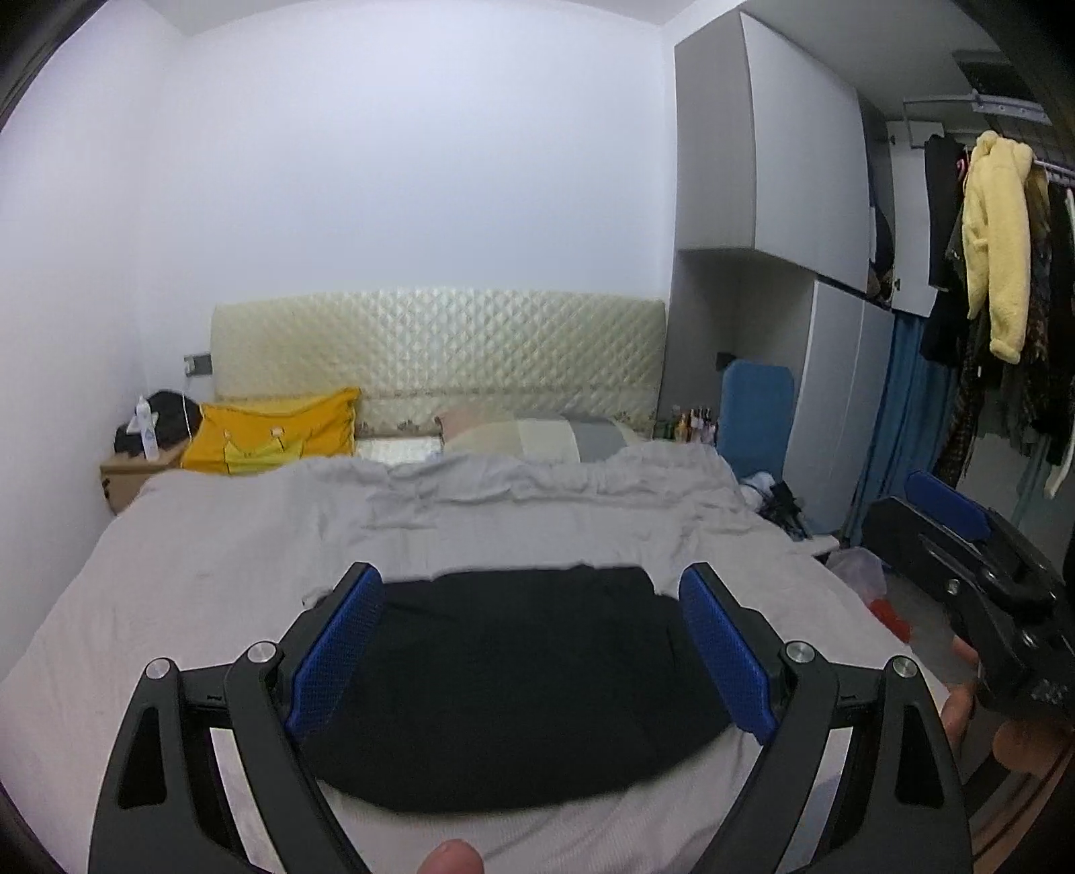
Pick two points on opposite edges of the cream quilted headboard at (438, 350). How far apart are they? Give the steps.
Actual size ≈ 44.0 cm
Edges: (437, 288), (440, 411)
Size in pixels = √((440 - 437)² + (411 - 288)²) = 123 px
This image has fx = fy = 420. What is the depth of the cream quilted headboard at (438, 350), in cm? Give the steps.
Depth = focal length · actual size / size in pixels = 420 · 44.0 / 123 = 150.2 cm
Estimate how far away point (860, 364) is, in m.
1.344
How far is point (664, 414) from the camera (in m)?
1.716
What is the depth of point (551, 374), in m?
1.510
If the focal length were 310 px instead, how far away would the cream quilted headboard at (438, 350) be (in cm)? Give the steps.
Depth = focal length · actual size / size in pixels = 310 · 44.0 / 123 = 110.9 cm
